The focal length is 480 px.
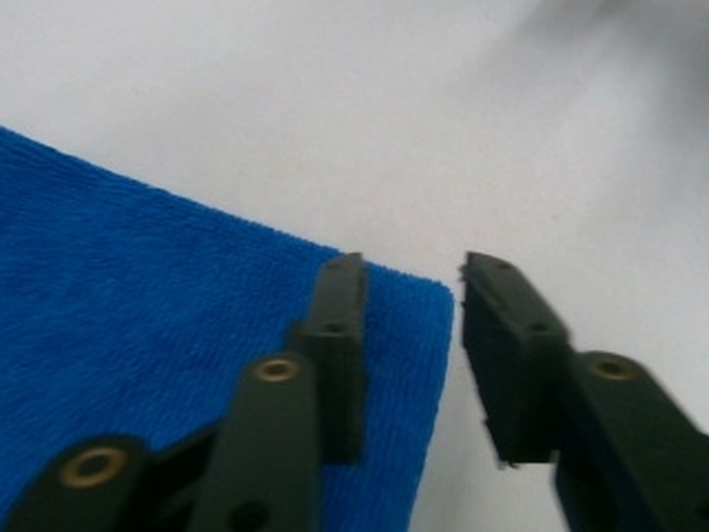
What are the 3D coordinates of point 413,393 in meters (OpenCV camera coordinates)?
(0.012, 0.027, 0.100)

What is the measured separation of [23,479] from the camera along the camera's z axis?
88 mm

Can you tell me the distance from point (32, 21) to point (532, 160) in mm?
191

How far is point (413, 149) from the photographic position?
173 millimetres

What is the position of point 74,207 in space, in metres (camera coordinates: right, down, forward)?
(-0.068, -0.014, 0.117)

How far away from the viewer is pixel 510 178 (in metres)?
0.173

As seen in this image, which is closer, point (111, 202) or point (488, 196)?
point (111, 202)

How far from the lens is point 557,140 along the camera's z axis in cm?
18.5

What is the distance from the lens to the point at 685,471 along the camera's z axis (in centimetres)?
5.1

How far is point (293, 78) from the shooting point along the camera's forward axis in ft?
0.593

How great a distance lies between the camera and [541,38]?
0.211m

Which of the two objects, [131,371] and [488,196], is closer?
[131,371]

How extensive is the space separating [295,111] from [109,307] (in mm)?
99

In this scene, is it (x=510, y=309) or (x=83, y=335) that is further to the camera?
(x=83, y=335)

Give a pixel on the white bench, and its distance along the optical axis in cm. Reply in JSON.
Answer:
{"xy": [670, 167], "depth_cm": 18.7}

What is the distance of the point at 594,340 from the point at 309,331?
11.2cm

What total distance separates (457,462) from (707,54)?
0.228 m

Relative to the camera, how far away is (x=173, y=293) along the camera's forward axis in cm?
11.1
